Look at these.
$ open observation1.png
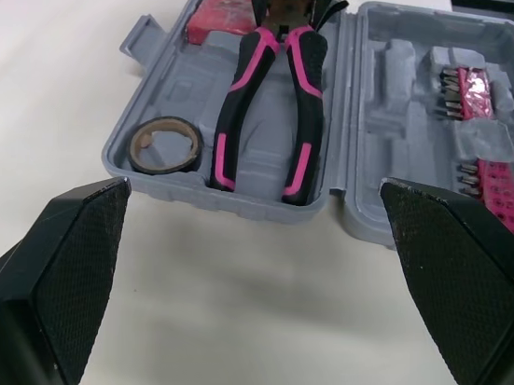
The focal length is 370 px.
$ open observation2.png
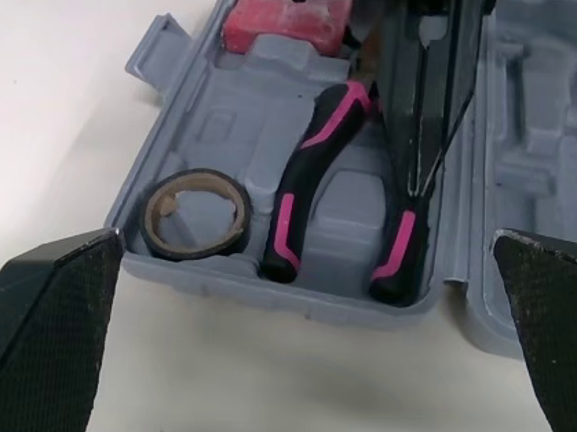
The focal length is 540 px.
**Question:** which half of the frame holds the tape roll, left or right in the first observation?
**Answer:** left

